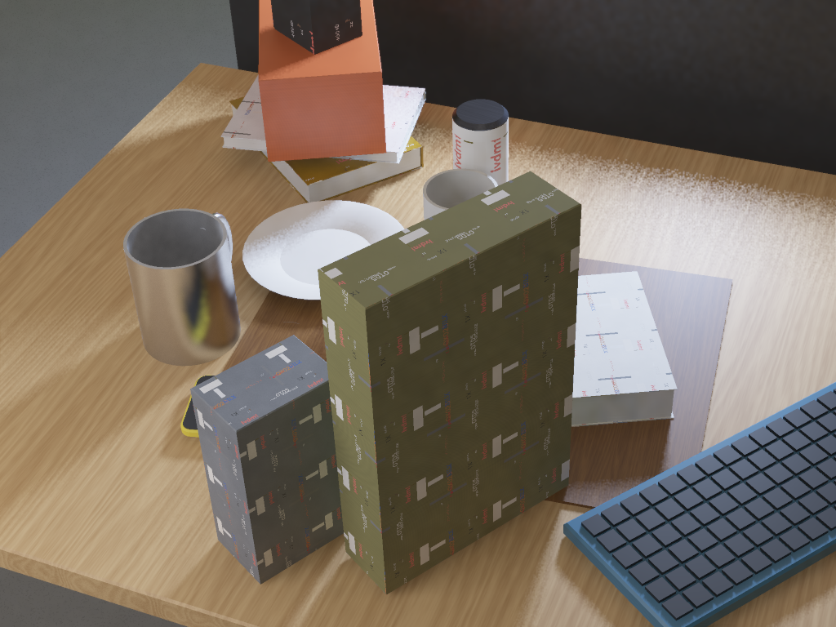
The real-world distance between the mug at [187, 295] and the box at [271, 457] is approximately 0.9 feet.
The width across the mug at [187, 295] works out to 0.3 feet.
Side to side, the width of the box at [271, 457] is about 0.3 feet.
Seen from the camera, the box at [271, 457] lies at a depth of 3.3 feet.
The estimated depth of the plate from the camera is 4.6 feet.
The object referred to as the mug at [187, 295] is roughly 0.5 feet long.
